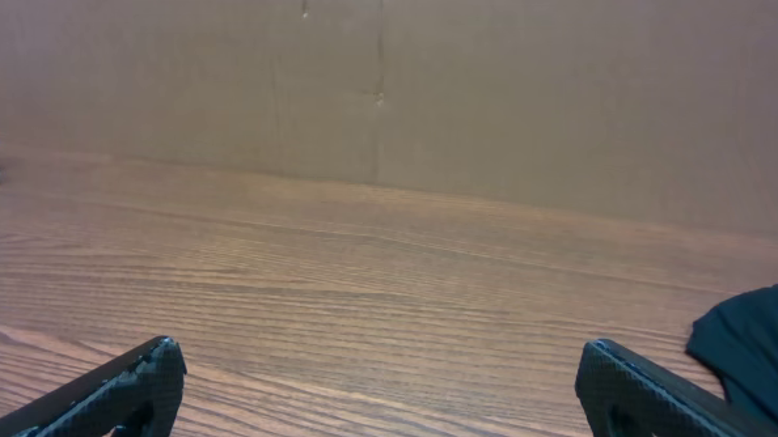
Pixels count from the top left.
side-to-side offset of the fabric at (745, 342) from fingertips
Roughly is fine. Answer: Right by 31 cm.
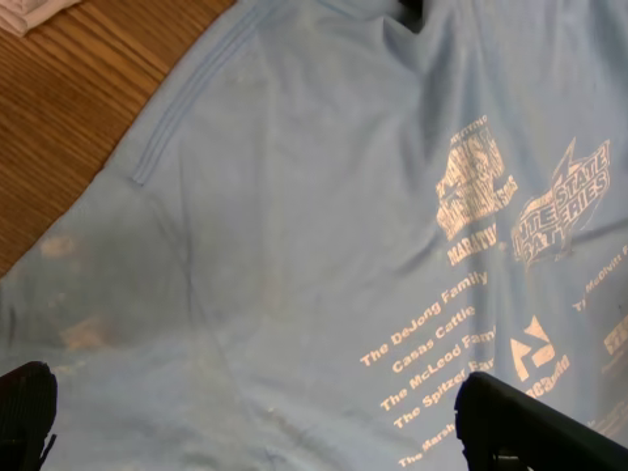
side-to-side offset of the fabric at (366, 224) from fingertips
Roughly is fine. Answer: Right by 7 cm.
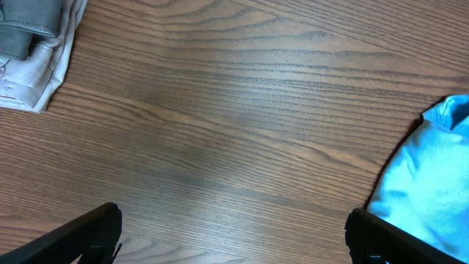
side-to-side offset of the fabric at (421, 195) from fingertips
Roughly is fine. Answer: Right by 22 cm.
